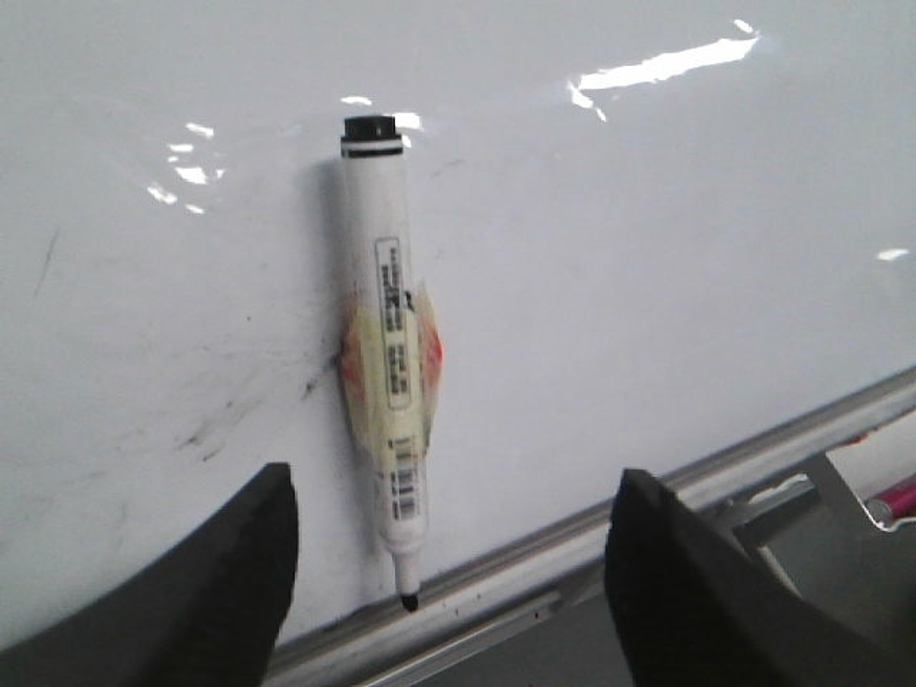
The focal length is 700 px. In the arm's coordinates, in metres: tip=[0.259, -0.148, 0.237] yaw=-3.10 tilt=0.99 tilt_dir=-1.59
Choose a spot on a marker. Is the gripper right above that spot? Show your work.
Marker: at (392, 351)
Going straight down, the gripper lands at: (398, 670)
Error right in the picture ≈ -0.012 m
Error up in the picture ≈ 0.058 m
Picture right, in the arm's axes = (cos(yaw), sin(yaw)) = (cos(-3.10), sin(-3.10)) = (-0.999, -0.042)
Picture up, in the arm's axes = (-sin(yaw), cos(yaw)) = (0.042, -0.999)
Move = error right × picture right + error up × picture up = -0.012 × (-0.999, -0.042) + 0.058 × (0.042, -0.999) = (0.014, -0.057) m
Target = tip + move = (0.259, -0.148) + (0.014, -0.057) = (0.273, -0.205) m
Length of the move = √(0.014² + (-0.057)²) = 0.059 m
Lined up (within 0.02 m)? 0.059 ≥ 0.02, so no
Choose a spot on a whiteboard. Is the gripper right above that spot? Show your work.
Whiteboard: at (663, 201)
Going straight down, the gripper lands at: (398, 670)
Error right in the picture ≈ 0.076 m
Error up in the picture ≈ 0.131 m
Picture right, in the arm's axes = (cos(yaw), sin(yaw)) = (cos(-3.10), sin(-3.10)) = (-0.999, -0.042)
Picture up, in the arm's axes = (-sin(yaw), cos(yaw)) = (0.042, -0.999)
Move = error right × picture right + error up × picture up = 0.076 × (-0.999, -0.042) + 0.131 × (0.042, -0.999) = (-0.070, -0.134) m
Target = tip + move = (0.259, -0.148) + (-0.070, -0.134) = (0.189, -0.282) m
Length of the move = √((-0.070)² + (-0.134)²) = 0.151 m
Lined up (within 0.02 m)? 0.151 ≥ 0.02, so no
